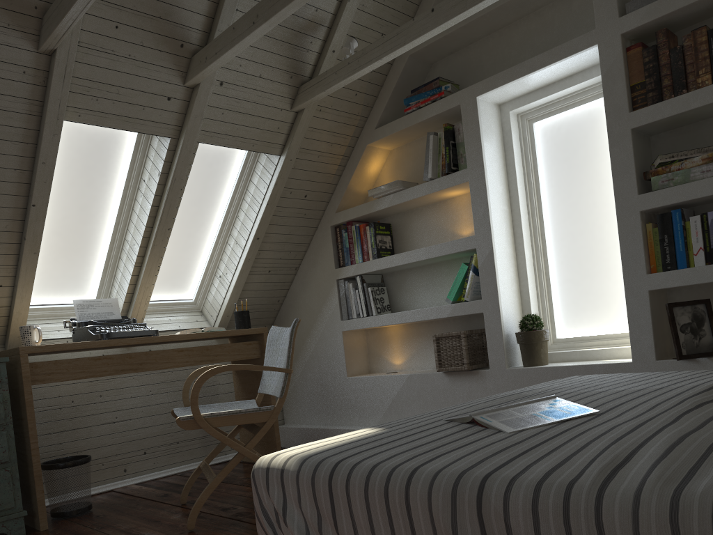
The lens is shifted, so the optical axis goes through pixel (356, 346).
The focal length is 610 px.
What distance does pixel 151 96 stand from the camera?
105 inches

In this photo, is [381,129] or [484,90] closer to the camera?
[484,90]

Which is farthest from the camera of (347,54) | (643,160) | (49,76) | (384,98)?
(384,98)

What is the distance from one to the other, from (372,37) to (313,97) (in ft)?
1.54

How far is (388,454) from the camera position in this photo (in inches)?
44.1

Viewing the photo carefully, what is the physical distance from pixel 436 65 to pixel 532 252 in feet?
3.86

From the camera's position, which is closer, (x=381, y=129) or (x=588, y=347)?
(x=588, y=347)

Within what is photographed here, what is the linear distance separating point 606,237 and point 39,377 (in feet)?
8.87

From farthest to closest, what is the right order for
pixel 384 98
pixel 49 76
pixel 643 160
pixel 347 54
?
pixel 384 98 → pixel 347 54 → pixel 643 160 → pixel 49 76

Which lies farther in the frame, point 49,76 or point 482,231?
point 482,231

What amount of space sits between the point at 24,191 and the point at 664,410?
261cm

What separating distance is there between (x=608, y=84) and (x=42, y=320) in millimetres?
3008

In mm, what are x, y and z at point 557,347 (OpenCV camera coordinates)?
(1011, 4, 3082)

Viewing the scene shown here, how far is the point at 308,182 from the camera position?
139 inches

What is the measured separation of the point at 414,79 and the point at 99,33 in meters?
1.66

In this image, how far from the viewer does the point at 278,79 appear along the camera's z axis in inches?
117

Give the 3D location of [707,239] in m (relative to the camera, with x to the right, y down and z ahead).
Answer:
(1.34, -0.41, 2.34)

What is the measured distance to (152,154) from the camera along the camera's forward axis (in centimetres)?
299

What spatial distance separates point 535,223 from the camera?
10.2ft

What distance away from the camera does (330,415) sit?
3.93m

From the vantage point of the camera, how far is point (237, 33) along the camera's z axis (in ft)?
7.85

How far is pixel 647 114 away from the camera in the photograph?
2.41 meters

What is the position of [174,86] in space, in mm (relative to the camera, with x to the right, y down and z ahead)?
(-799, -1145, 2686)
